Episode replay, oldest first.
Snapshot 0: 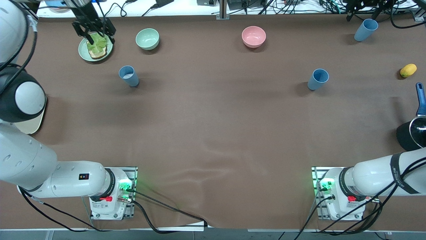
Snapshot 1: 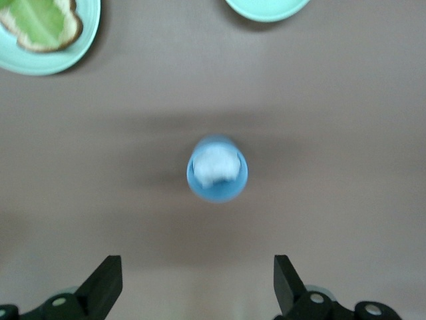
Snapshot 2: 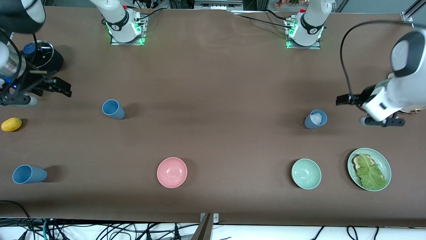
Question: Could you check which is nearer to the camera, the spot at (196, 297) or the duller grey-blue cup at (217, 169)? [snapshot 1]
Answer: duller grey-blue cup at (217, 169)

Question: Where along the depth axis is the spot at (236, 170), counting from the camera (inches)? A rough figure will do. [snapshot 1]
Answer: 15

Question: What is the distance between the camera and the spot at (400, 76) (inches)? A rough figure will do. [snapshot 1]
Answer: 16

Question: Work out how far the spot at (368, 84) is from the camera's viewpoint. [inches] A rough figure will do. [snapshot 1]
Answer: 16

